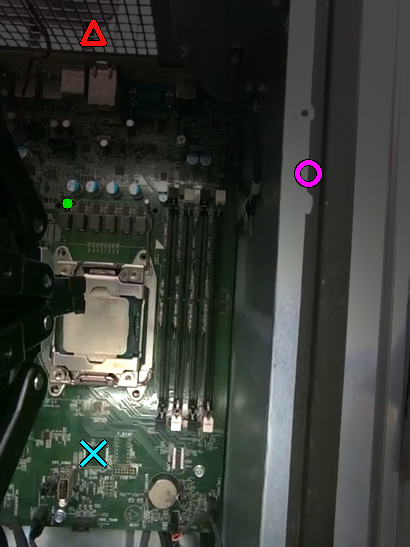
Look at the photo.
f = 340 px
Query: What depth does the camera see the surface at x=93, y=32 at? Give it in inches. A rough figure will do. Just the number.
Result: 7
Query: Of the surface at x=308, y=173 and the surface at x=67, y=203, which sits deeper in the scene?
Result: surface at x=67, y=203
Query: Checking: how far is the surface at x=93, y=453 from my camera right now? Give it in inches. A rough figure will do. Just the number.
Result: 9
